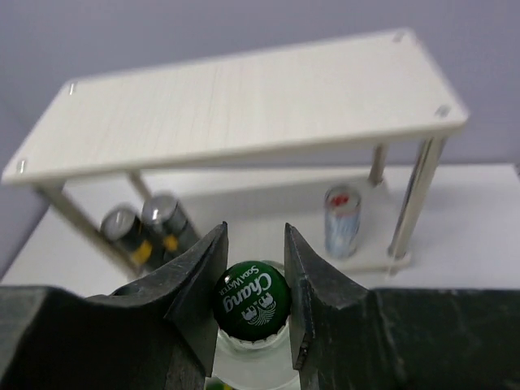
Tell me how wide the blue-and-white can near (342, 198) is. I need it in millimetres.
49 mm

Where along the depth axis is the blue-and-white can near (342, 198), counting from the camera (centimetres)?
44.2 cm

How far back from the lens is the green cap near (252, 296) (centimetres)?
10.6 cm

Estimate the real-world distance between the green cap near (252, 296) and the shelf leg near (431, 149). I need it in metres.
0.312 m

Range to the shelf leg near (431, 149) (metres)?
0.345 m

